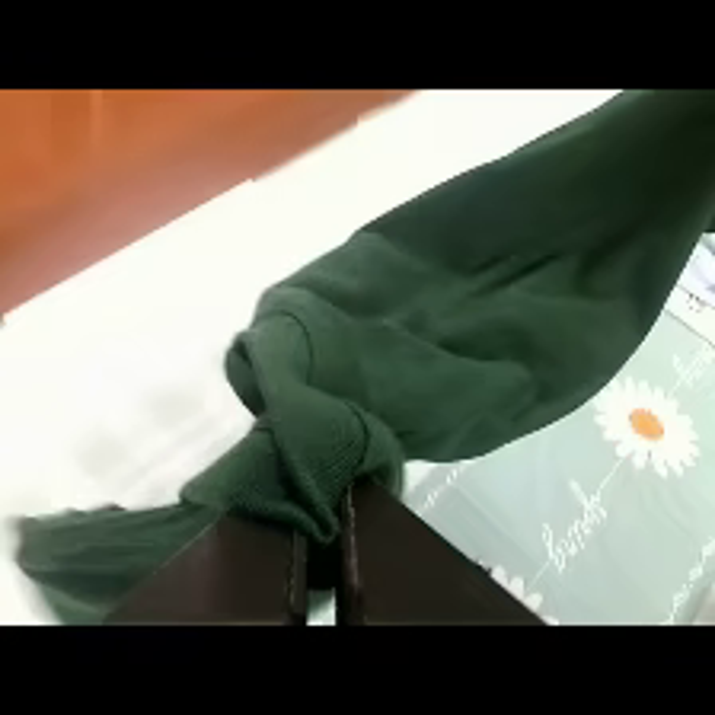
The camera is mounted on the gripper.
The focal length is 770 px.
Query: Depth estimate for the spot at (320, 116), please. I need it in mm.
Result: 1008 millimetres.
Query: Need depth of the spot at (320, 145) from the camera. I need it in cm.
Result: Close to 97.5 centimetres.
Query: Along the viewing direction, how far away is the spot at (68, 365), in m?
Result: 0.703 metres or so.
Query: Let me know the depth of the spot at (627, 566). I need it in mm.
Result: Around 713 millimetres.
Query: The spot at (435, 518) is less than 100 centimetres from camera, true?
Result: Yes.
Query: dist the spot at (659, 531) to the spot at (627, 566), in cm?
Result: About 5.9 centimetres.
